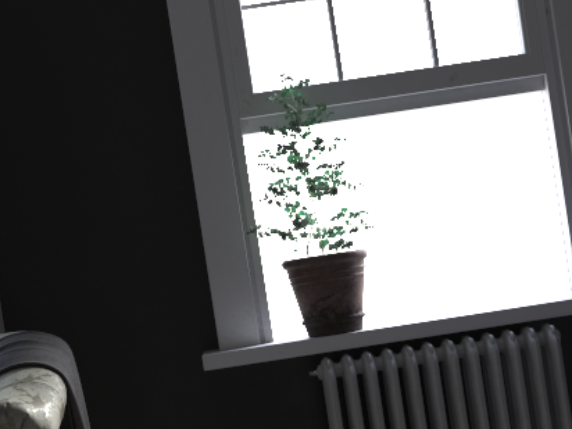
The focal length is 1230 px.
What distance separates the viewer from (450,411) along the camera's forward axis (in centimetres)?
531

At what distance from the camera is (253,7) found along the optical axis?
547 cm

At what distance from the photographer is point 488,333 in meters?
5.23

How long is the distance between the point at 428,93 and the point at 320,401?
57.2 inches

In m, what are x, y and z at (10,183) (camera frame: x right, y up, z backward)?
(-1.22, 0.13, -5.47)

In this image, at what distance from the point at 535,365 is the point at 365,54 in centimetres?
154

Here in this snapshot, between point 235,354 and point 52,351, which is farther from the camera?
point 235,354

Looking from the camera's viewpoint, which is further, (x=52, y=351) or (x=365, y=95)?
(x=365, y=95)

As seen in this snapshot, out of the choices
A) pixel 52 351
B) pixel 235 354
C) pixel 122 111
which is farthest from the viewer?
pixel 122 111

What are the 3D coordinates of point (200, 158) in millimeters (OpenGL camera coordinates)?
(-371, 240, -5373)

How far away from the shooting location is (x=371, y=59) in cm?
548

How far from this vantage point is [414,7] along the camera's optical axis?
5502 millimetres

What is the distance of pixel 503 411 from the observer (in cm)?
512

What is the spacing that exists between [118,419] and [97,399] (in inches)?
5.2

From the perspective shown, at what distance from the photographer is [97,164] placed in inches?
216

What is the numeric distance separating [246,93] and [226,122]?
152 mm

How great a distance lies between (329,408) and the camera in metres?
5.11

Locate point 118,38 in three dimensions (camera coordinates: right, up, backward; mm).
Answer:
(-744, 781, -5529)

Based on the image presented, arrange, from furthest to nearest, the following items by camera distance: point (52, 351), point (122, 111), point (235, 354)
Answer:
point (122, 111) > point (235, 354) > point (52, 351)

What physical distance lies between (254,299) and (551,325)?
1.28m

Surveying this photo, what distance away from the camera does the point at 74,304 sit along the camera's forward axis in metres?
5.46

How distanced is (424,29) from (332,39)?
0.41 meters

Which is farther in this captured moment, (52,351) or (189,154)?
(189,154)
